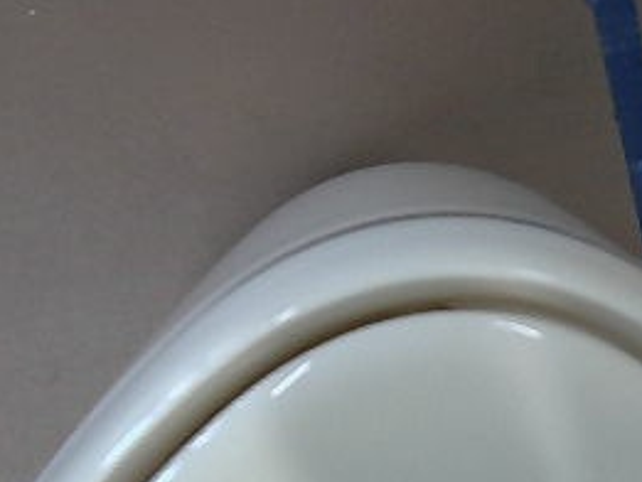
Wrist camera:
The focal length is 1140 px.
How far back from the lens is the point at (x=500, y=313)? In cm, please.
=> about 13.6 centimetres
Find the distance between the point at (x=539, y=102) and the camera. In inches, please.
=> about 10.6 inches
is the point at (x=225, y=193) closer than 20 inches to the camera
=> yes
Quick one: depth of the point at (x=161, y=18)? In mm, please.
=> about 269 millimetres
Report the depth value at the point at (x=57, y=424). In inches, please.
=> about 11.3 inches
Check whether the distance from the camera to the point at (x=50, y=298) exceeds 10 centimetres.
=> yes
